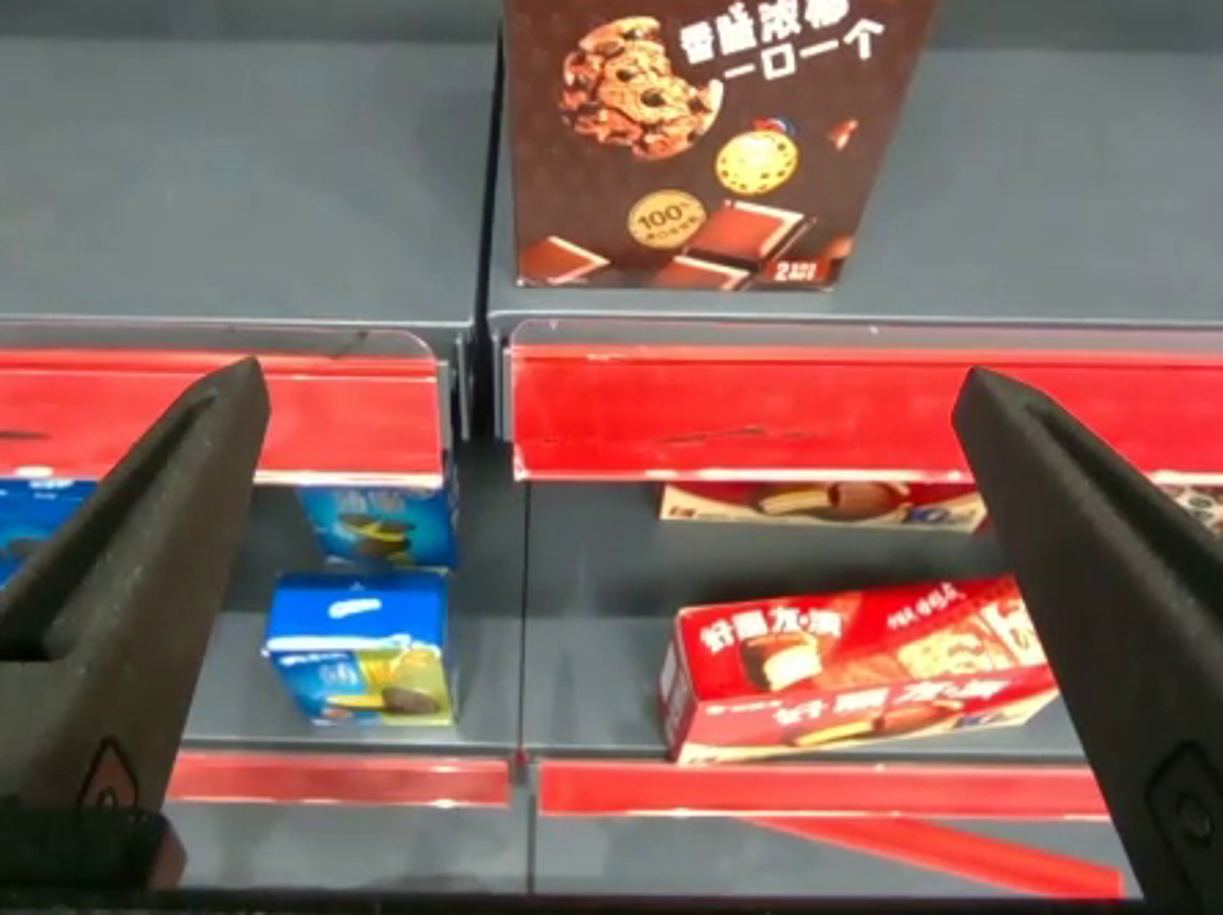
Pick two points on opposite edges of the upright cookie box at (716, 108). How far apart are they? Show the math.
Real span ≈ 9.1 cm
Edge pixels: (507, 108), (900, 108)
Apparent span = 900 - 507 = 393 px
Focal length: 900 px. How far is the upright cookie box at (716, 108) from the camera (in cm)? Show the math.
Depth = focal length × real span / apparent span = 900 × 9.1 / 393 = 20.8 cm
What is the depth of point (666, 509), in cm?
64.5
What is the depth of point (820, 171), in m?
0.22
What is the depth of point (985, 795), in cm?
56.7
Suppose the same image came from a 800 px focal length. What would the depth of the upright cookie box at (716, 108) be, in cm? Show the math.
Depth = focal length × real span / apparent span = 800 × 9.1 / 393 = 18.5 cm
